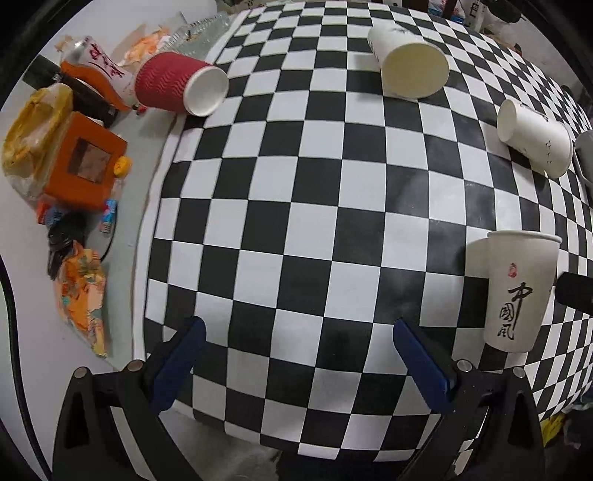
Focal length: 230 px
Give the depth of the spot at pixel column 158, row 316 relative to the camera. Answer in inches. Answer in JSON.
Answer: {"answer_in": 7.7}
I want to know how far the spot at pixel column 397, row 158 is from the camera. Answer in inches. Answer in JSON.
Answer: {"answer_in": 6.8}
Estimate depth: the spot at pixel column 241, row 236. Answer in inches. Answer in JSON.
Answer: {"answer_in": 7.4}
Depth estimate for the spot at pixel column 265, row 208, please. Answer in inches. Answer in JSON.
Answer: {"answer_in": 7.4}
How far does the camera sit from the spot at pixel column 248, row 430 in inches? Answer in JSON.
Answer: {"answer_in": 6.6}
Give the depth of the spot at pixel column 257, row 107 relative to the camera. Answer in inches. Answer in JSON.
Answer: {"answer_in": 8.0}
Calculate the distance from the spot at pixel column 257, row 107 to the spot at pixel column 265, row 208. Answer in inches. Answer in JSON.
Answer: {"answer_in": 4.6}
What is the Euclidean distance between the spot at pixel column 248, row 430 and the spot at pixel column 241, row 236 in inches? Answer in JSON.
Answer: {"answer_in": 7.4}
